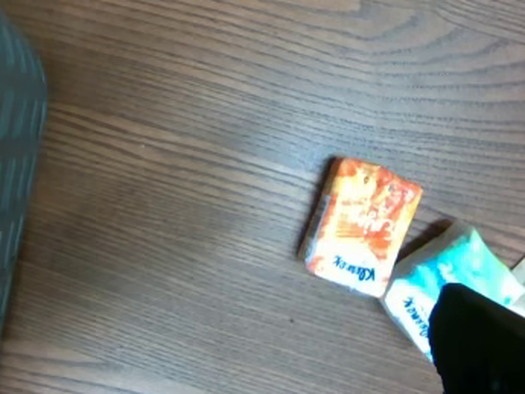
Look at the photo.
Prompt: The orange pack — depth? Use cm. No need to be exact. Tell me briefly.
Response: I'd estimate 31 cm.

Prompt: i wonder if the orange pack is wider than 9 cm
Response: No

